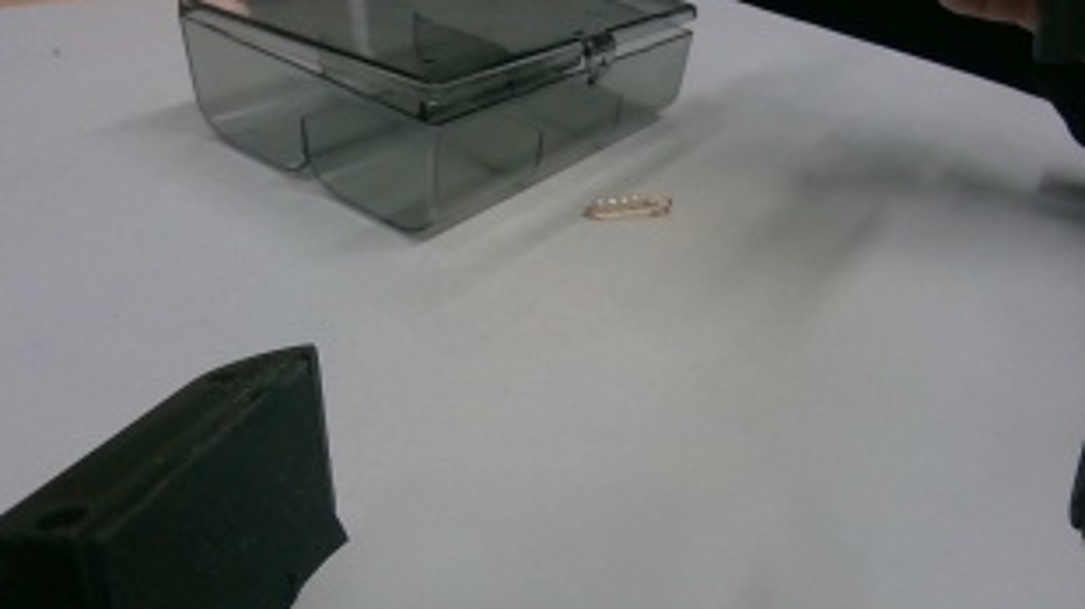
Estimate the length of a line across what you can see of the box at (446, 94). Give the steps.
Real size ≈ 20.8 cm
Opposite edges: (216, 127), (684, 61)
Apparent size = sqrt((684 - 216)^2 + (127 - 61)^2) = 473 px
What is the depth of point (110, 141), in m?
0.28
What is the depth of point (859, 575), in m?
0.18
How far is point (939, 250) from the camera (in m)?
0.33
